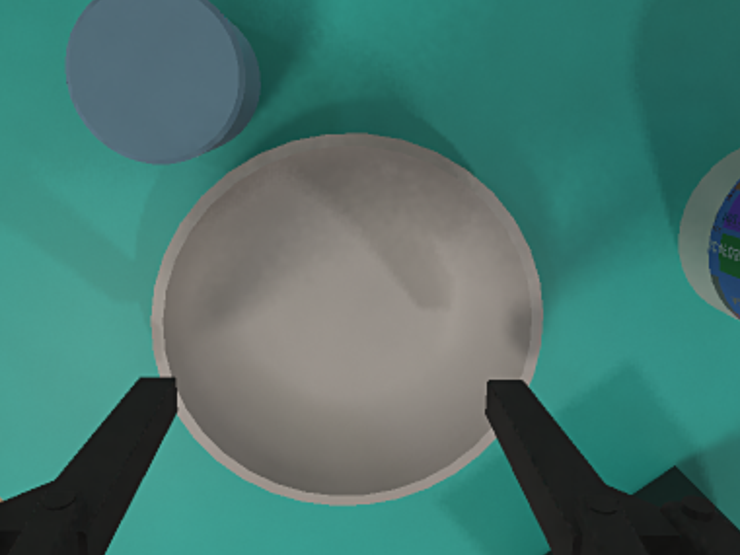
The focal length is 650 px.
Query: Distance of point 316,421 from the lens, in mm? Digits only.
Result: 193
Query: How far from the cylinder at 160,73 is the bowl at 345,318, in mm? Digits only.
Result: 86
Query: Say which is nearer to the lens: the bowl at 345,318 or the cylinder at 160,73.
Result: cylinder
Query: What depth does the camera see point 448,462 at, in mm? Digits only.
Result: 183
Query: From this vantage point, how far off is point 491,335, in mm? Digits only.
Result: 185
